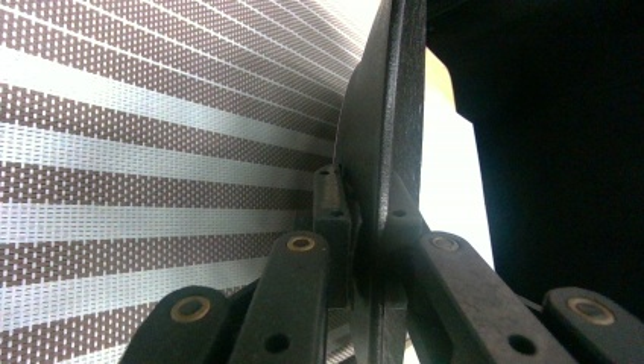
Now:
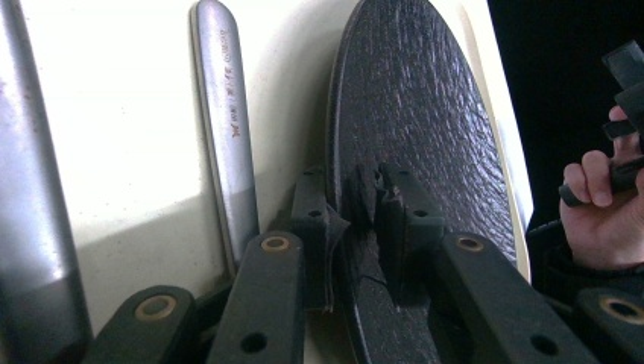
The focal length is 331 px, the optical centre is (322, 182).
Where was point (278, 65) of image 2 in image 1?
out of view
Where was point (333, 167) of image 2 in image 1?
moved
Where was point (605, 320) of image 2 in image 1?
on the gripper
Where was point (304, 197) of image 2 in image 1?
on the gripper
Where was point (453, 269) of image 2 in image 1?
on the gripper
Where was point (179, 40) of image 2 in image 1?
out of view
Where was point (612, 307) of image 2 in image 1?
on the gripper
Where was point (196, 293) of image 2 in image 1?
on the gripper
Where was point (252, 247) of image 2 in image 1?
on the gripper
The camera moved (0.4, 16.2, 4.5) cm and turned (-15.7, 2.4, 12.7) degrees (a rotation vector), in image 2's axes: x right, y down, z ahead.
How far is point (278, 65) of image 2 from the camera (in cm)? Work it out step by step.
In image 1: out of view, so can't triangulate
Estimated depth ≈ 10.5 cm
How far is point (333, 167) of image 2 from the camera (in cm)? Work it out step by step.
In image 1: it moved, so can't triangulate
Estimated depth ≈ 8.9 cm
